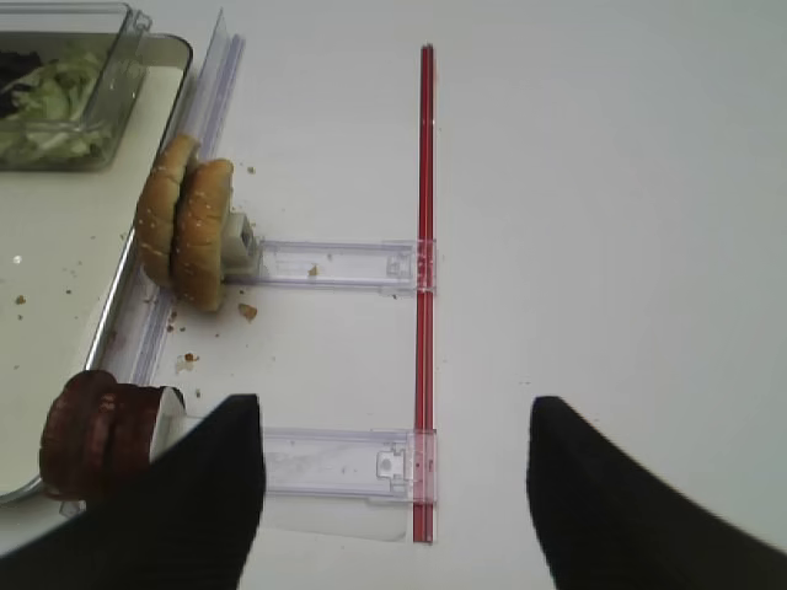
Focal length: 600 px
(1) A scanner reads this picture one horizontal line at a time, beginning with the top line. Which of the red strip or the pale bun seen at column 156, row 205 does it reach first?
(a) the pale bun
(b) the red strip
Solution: a
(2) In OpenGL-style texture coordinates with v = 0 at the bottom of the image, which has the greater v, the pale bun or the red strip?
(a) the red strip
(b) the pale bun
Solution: b
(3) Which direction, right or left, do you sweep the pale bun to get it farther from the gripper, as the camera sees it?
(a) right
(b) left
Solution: b
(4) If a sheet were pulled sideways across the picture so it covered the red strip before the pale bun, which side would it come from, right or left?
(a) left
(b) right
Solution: b
